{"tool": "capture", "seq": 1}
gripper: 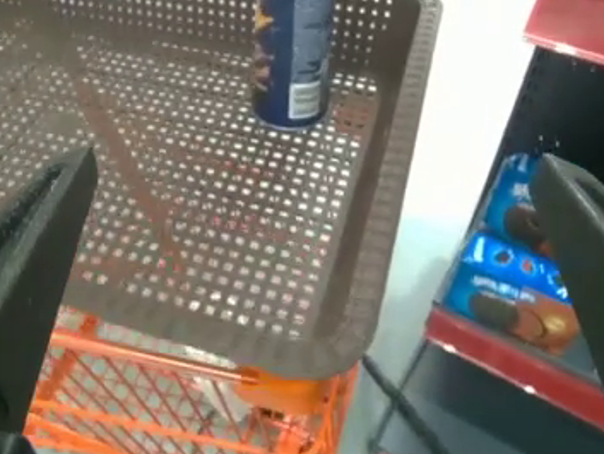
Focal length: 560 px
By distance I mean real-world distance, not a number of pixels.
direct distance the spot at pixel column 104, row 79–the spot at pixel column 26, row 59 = 8.7 centimeters
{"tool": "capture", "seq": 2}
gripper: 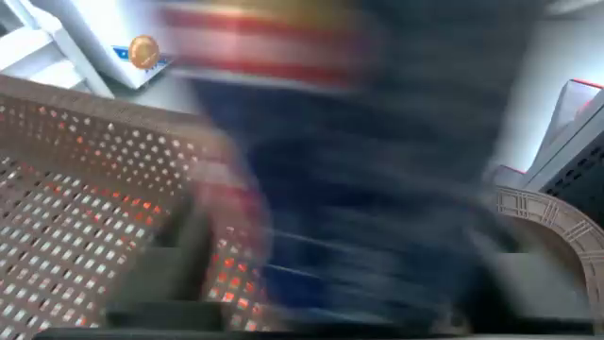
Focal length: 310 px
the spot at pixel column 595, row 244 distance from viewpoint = 14.3 centimeters
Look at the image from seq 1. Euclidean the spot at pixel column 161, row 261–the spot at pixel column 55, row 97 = 21.1 centimeters
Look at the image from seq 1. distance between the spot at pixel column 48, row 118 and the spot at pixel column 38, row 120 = 0.9 centimeters
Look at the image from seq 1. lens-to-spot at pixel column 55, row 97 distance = 47.9 centimeters
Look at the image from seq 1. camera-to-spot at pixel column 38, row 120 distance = 46.0 centimeters
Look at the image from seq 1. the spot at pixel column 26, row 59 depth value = 51.0 centimeters
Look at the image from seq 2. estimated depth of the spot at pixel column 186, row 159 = 22.1 centimeters
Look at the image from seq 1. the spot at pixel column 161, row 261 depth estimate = 38.0 centimeters
